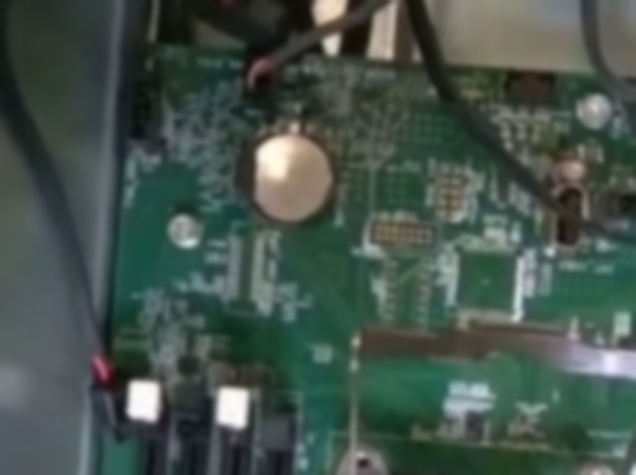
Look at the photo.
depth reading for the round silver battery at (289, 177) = 10 inches
